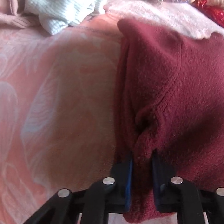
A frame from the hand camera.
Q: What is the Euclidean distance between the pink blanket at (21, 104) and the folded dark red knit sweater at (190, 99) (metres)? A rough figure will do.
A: roughly 0.21m
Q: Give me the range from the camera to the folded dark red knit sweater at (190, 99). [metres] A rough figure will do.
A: roughly 0.14m
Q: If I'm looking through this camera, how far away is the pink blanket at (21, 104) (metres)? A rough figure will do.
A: roughly 0.18m
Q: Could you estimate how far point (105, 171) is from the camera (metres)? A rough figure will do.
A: roughly 0.15m
